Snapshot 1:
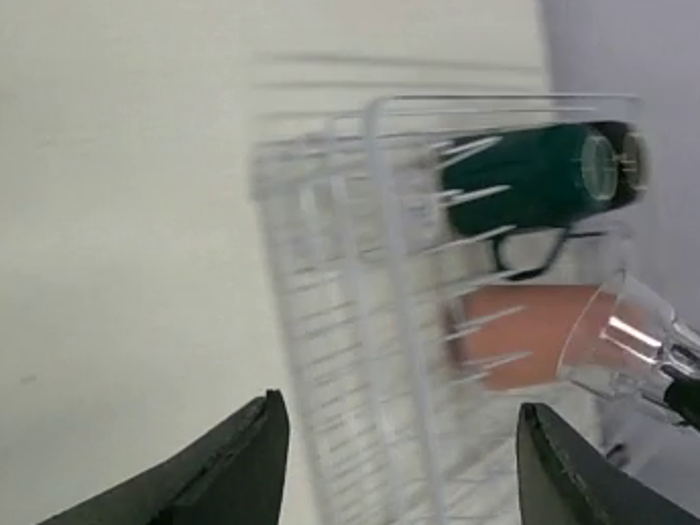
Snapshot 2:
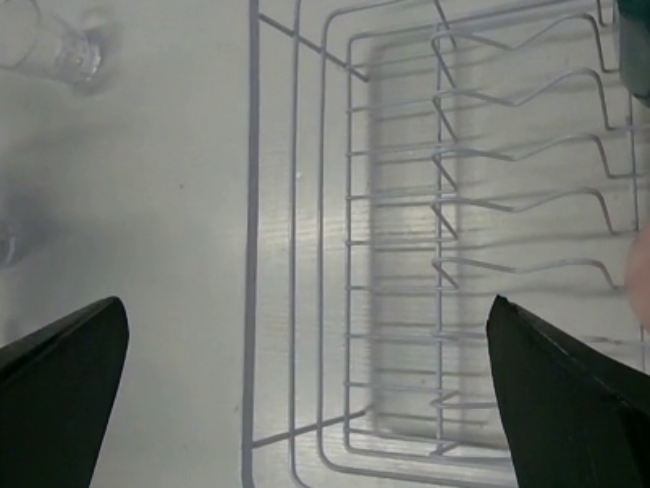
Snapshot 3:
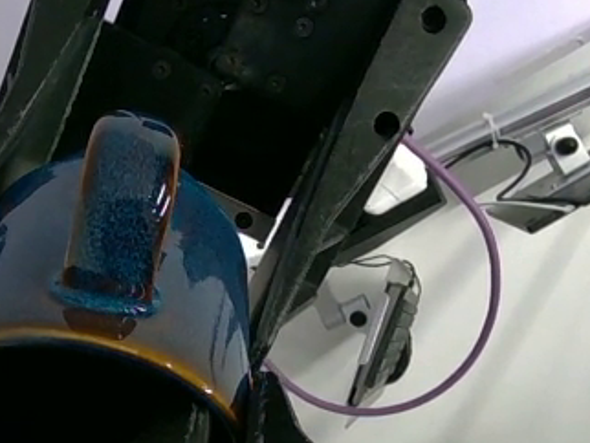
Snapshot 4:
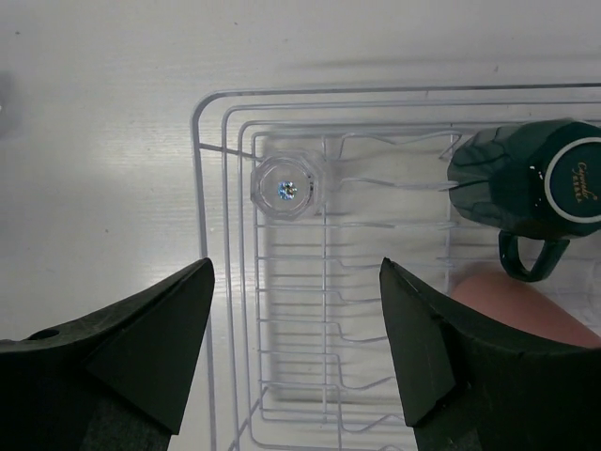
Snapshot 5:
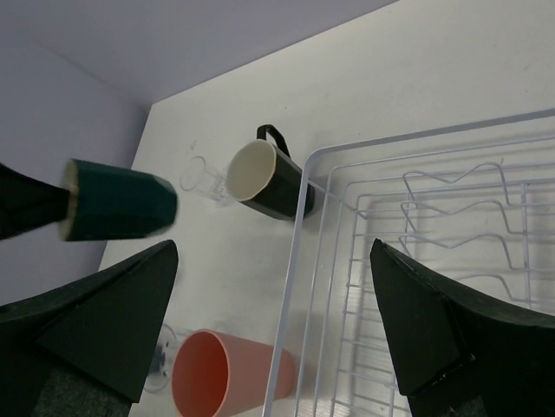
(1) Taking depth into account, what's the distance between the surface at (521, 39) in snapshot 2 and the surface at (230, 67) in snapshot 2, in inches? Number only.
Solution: 8.8
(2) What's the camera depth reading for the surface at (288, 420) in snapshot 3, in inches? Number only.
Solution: 4.3
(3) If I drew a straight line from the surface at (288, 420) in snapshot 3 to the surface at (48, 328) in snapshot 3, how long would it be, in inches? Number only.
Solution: 1.5
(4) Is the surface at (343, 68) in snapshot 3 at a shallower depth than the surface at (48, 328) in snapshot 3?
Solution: No
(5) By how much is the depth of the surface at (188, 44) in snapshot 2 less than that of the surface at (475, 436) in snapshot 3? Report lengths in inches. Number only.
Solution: 39.8
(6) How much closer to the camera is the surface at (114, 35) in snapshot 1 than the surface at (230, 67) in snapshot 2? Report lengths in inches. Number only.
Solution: 2.8
